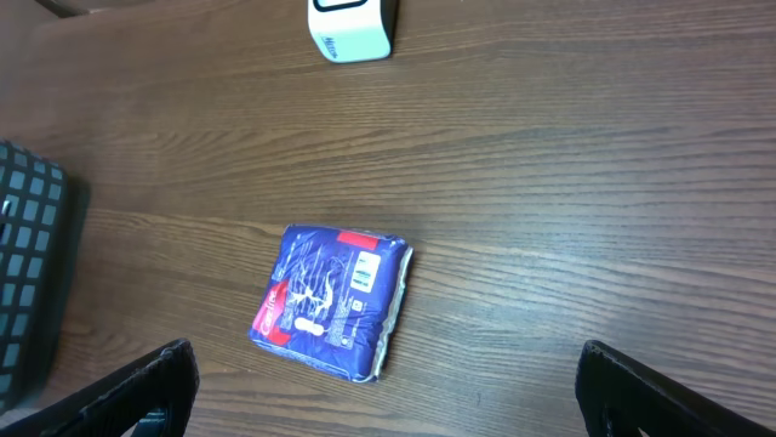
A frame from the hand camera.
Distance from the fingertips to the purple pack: twenty-five centimetres.
